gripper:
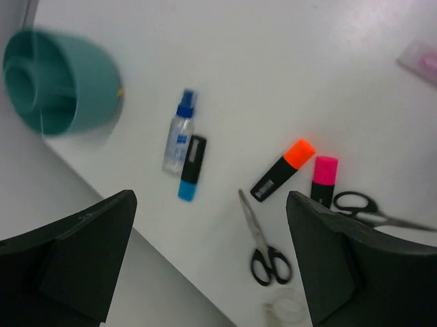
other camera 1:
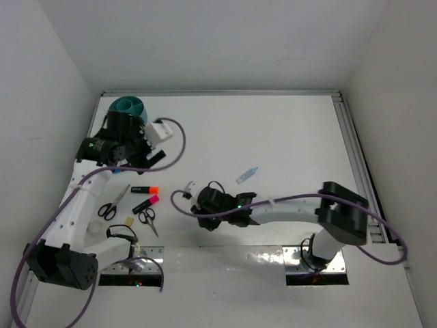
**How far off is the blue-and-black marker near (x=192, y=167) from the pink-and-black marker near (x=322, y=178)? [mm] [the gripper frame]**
approximately 181 mm

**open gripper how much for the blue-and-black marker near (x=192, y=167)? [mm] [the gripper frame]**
approximately 25 mm

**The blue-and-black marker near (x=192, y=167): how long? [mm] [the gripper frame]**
approximately 103 mm

